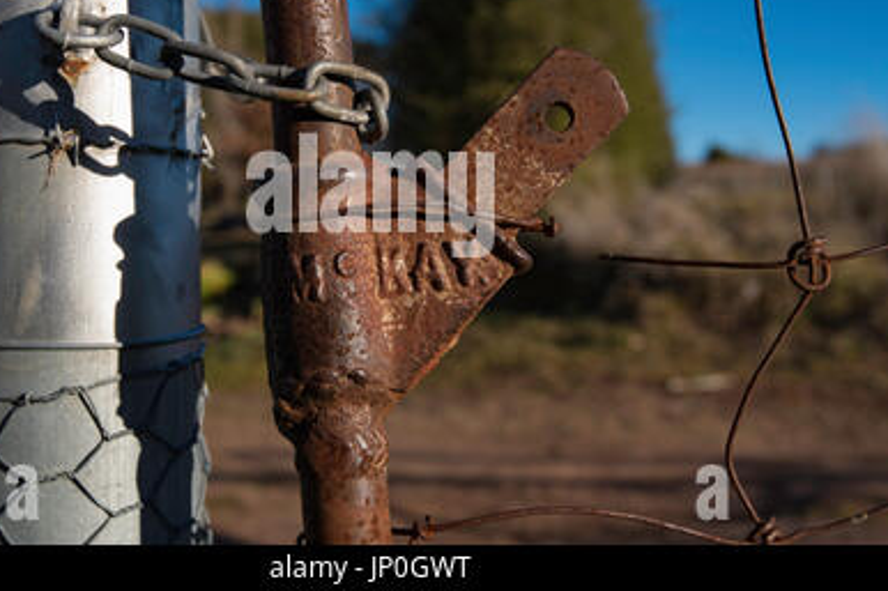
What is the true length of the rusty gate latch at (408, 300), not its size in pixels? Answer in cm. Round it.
Approximately 19 cm.
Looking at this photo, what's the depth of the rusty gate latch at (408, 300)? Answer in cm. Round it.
The rusty gate latch at (408, 300) sits about 40 cm away.
